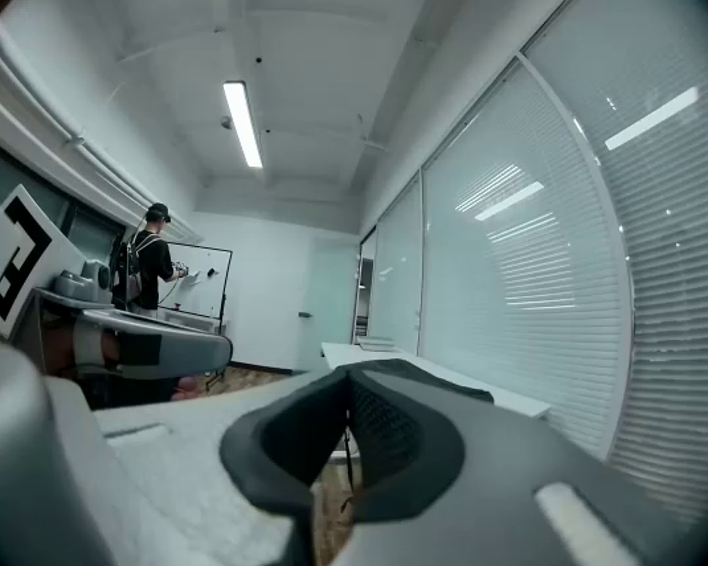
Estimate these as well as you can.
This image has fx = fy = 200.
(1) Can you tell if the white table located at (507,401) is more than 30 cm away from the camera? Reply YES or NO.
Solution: YES
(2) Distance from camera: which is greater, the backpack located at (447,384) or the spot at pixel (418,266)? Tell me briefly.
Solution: Farther: the spot at pixel (418,266)
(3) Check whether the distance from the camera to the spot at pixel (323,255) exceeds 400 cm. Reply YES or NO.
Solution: NO
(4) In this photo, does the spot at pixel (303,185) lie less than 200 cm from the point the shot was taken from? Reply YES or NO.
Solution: NO
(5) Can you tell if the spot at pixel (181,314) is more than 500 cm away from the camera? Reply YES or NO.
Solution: NO
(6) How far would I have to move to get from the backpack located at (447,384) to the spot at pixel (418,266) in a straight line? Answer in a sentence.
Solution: I get 103 cm.
